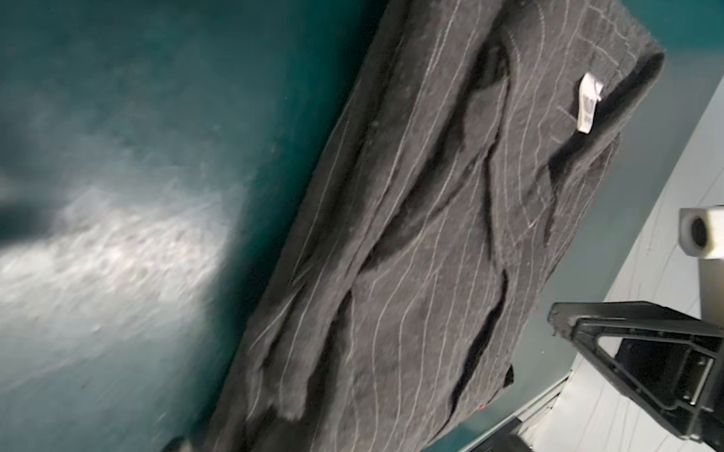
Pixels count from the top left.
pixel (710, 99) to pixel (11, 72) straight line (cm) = 70.4
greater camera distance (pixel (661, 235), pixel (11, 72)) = pixel (661, 235)
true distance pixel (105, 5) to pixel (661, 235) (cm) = 71.9
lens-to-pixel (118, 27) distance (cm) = 9.3
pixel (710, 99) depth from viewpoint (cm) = 56.9
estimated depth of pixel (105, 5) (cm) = 9.0
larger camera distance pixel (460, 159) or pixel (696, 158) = pixel (696, 158)
